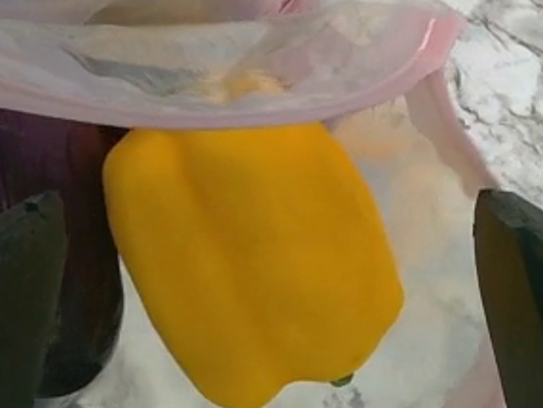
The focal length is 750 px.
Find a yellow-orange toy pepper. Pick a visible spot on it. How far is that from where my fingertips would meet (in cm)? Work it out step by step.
Where the fingertips would meet: at (272, 213), depth ≈ 14.9 cm
Yellow-orange toy pepper: at (251, 241), depth ≈ 18.0 cm
Ahead = object depth − fingertip depth = 18.0 − 14.9 = 3.1 cm
Right of the fingertips ≈ -0.6 cm
Down from the fingertips ≈ 1.1 cm
Total distance = √(ahead² + right² + down²) = √(3.1² + (-0.6)² + 1.1²) = 3.3 cm
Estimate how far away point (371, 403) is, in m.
0.36
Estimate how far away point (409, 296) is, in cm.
35.7
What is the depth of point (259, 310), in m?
0.18
